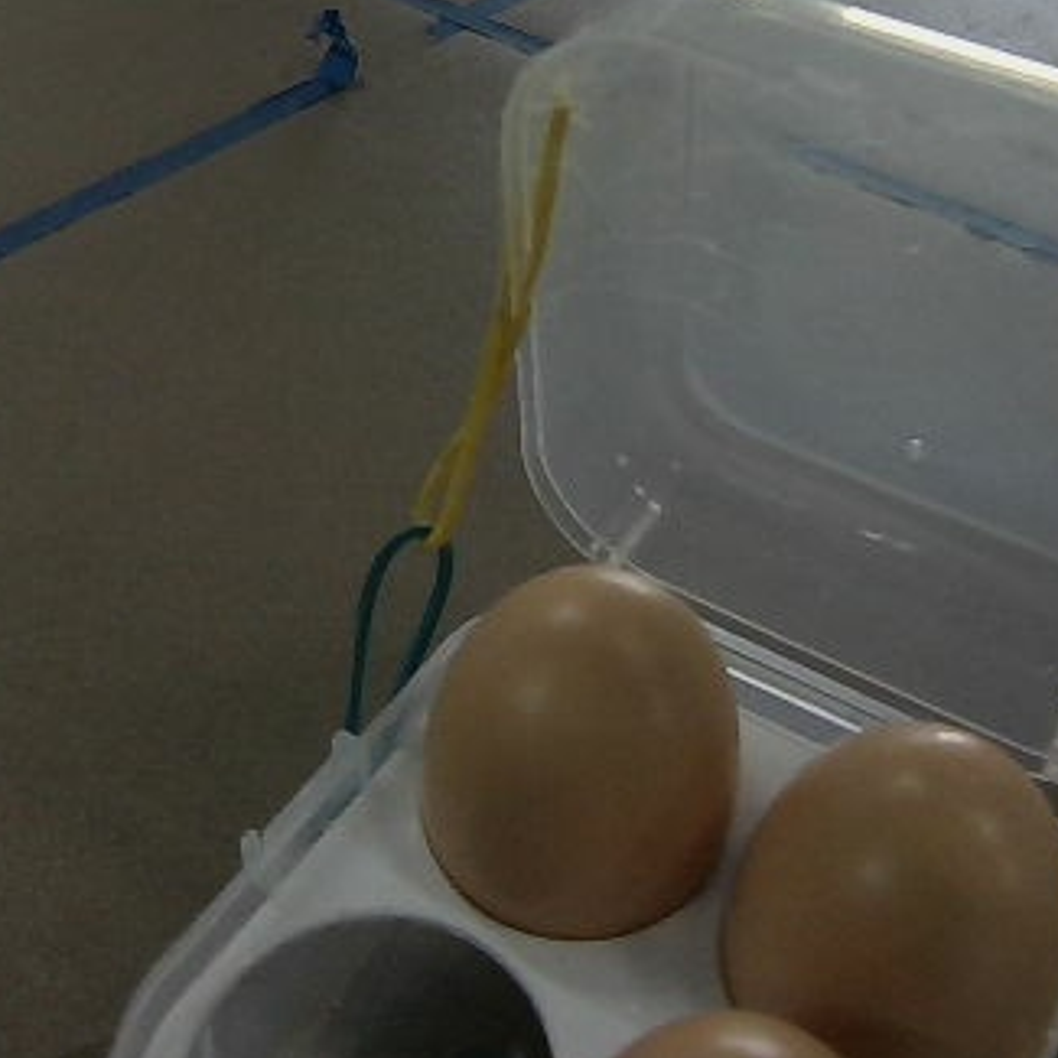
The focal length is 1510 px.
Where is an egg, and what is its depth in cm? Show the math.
Location: (587, 727)
Opposite edges: (579, 568), (579, 939)
Apparent size = 939 - 568 = 371 px
Physical size ~ 4.5 cm
Depth = focal length * physical size / apparent size = 1510 * 4.5 / 371 = 18.3 cm
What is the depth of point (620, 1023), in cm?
17.0
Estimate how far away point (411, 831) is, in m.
0.191
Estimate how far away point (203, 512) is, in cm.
29.5
